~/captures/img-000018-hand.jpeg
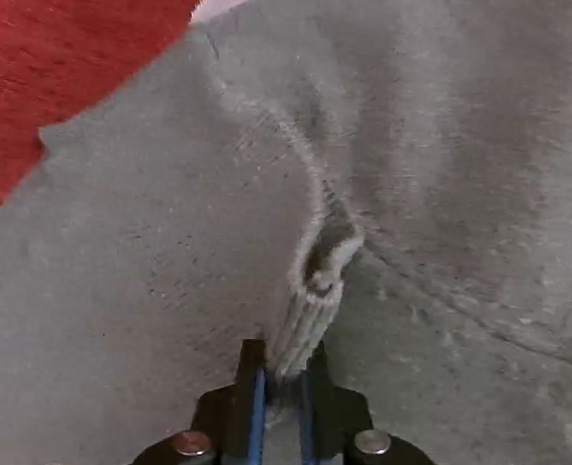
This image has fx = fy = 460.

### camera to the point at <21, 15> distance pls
0.149 m

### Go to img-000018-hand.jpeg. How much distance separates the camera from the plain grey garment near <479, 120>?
0.113 m

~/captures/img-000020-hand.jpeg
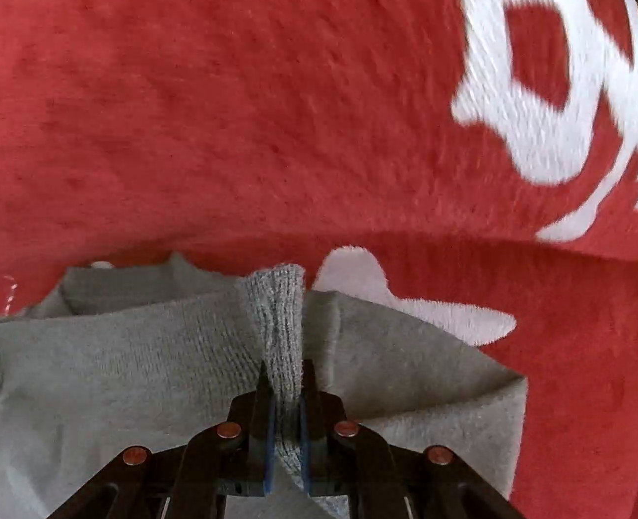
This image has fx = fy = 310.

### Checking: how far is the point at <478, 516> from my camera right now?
0.044 m

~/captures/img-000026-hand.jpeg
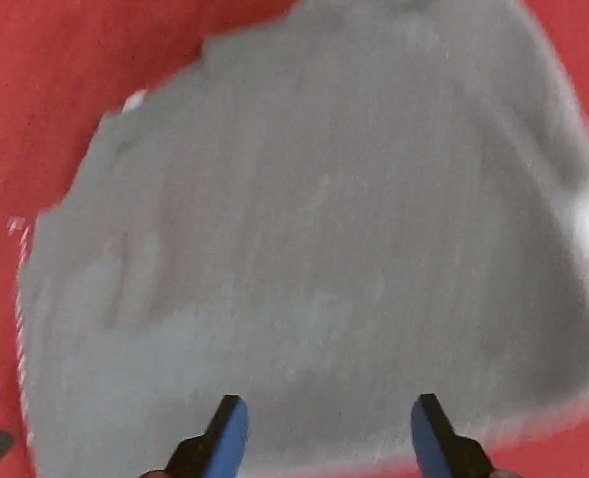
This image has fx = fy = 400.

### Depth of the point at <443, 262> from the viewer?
0.157 m

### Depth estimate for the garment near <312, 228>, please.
0.194 m

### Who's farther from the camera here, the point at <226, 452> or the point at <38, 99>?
the point at <38, 99>

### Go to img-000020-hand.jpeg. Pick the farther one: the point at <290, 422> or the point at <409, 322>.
the point at <409, 322>

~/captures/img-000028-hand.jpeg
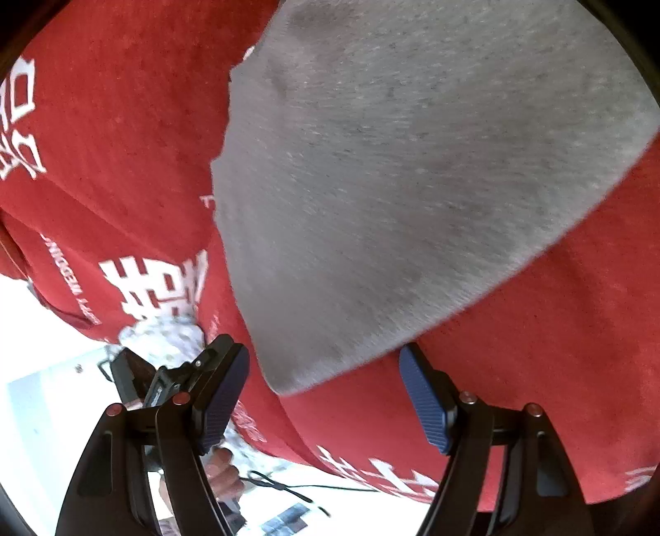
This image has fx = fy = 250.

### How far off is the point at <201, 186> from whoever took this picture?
0.330 m

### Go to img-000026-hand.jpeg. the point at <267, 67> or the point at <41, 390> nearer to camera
the point at <267, 67>

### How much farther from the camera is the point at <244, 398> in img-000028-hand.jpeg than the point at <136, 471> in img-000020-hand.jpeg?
0.442 m

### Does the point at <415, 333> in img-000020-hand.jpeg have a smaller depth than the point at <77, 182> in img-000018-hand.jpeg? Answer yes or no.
yes

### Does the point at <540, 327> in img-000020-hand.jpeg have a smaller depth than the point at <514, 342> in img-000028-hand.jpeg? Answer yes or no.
no

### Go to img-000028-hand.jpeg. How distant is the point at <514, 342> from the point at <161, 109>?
0.357 m

